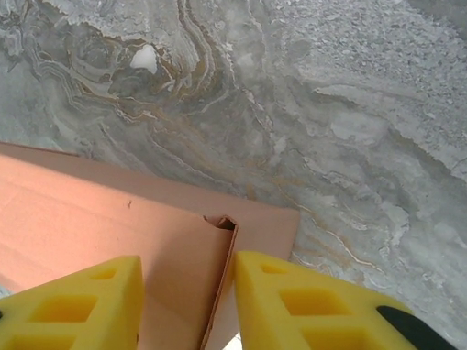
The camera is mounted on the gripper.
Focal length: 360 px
The paper box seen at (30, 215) — how far ahead of the fingertips along the approach axis (inches)? No need to be exact. 1
distance left right from fingers to the paper box (inches)? No need to be exact. Count right as positive. -2
